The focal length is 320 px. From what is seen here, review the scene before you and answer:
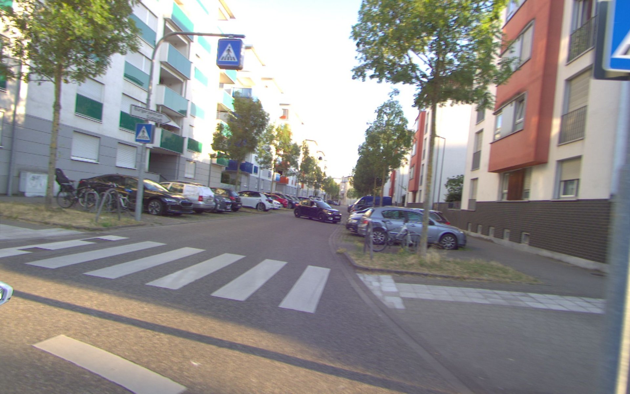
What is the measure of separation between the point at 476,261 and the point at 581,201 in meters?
4.09

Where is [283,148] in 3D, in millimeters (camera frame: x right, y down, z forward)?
(-3457, -5848, 34116)

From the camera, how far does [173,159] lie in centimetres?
2527

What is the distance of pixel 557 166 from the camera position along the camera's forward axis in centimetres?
1152

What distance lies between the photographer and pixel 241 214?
21.0 meters

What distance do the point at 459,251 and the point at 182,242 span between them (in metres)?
9.05

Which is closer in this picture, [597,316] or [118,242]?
[597,316]

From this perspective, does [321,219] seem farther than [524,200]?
Yes

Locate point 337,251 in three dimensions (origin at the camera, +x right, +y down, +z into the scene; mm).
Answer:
(639, 1362, 9976)

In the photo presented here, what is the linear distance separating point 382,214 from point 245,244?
5596 mm

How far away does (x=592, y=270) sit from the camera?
936 centimetres

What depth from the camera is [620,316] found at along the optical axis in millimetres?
5075

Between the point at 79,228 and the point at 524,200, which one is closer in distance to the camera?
the point at 79,228

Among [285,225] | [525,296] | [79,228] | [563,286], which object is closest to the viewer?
[525,296]

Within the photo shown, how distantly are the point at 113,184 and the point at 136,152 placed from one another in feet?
31.5

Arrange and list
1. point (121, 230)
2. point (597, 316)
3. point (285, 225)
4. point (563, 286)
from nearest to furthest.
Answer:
1. point (597, 316)
2. point (563, 286)
3. point (121, 230)
4. point (285, 225)

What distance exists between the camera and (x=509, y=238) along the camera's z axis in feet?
47.9

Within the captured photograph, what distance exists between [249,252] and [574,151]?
10.8 m

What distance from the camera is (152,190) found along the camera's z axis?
1373 centimetres

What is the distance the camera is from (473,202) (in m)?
19.4

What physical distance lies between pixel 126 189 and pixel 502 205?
637 inches

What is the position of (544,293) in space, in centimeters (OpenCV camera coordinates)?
(437, 162, 620)

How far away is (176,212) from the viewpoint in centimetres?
1345
